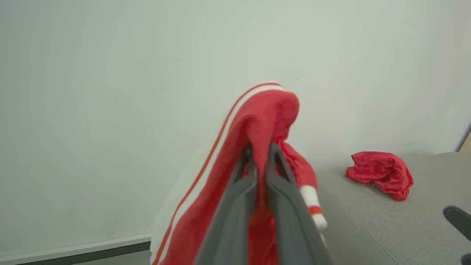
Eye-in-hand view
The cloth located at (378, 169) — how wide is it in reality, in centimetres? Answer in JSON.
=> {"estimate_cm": 9.9}
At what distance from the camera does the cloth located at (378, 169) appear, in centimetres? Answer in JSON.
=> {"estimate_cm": 60.2}
